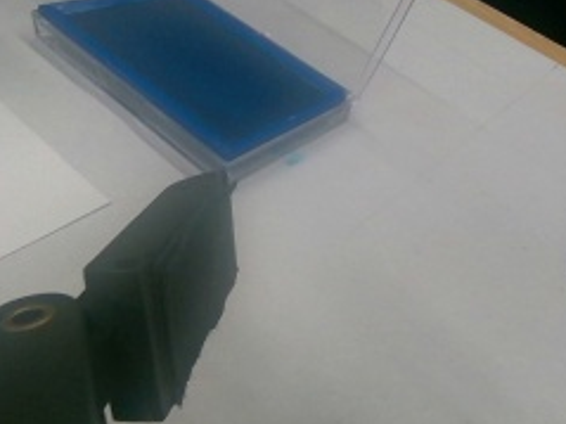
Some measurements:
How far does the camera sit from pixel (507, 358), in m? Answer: 0.182 m
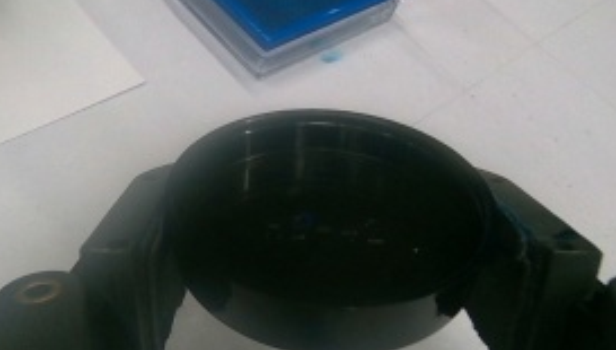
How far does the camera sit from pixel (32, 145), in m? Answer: 0.149 m
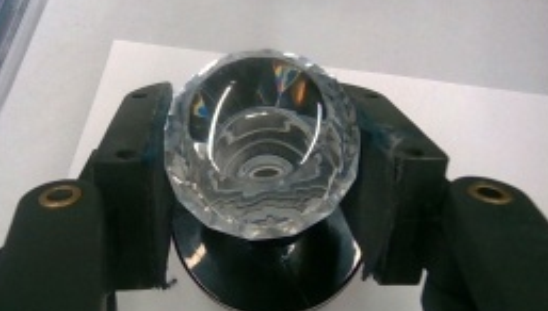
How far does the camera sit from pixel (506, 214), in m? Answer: 0.076 m
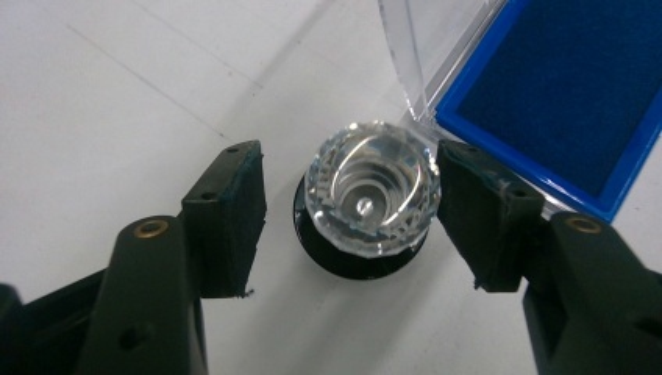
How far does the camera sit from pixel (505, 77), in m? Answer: 0.145 m
